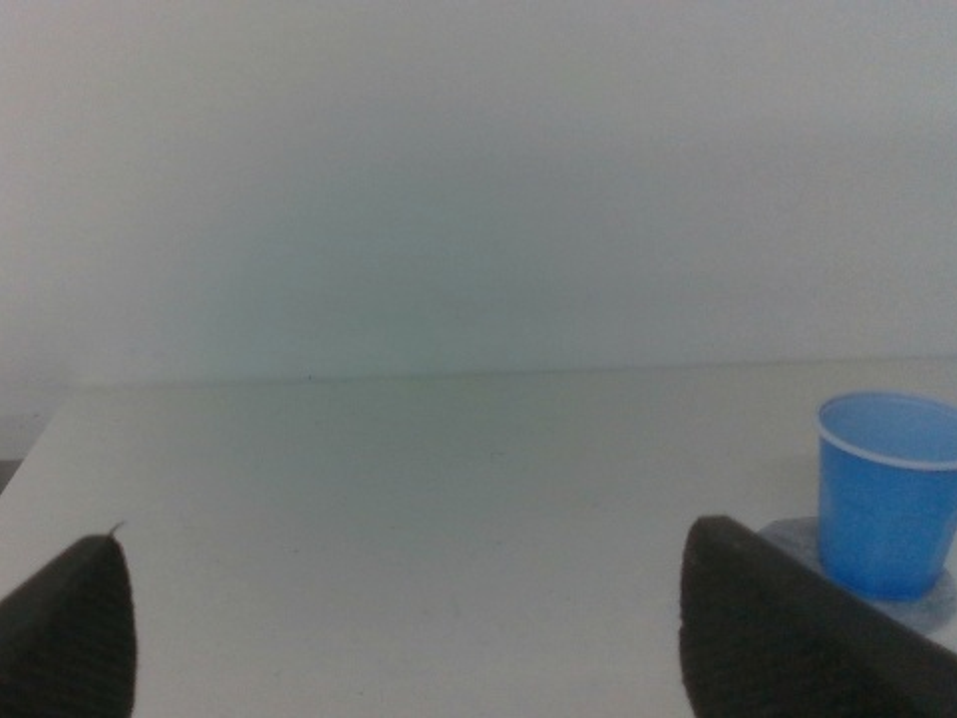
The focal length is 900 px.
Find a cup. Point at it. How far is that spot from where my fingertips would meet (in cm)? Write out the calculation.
Where the fingertips would meet: pixel (417, 580), depth ≈ 11.9 cm
Cup: pixel (898, 491), depth ≈ 38.6 cm
Forward = object depth − fingertip depth = 38.6 − 11.9 = 26.7 cm
Right of the fingertips ≈ 21.3 cm
Down from the fingertips ≈ 2.6 cm
Total distance = √(forward² + right² + down²) = √(26.7² + 21.3² + 2.6²) = 34.3 cm
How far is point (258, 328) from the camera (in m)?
0.653
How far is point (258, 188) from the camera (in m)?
0.608
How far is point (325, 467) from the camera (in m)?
0.546
